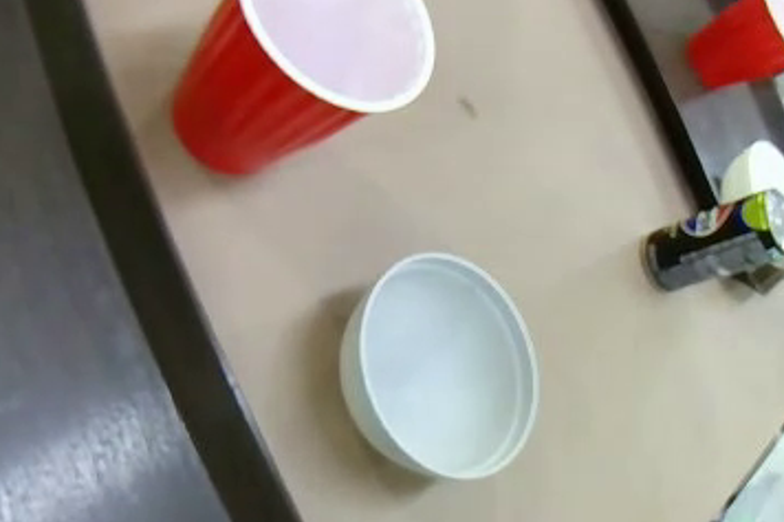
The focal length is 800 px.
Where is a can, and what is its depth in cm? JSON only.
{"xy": [743, 234], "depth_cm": 54.4}
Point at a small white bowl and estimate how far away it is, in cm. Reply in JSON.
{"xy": [439, 377], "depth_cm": 42.7}
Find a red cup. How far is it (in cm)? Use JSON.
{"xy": [318, 42], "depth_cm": 34.8}
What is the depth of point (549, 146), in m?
0.578
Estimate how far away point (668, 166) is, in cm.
69.5
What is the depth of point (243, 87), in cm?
30.9
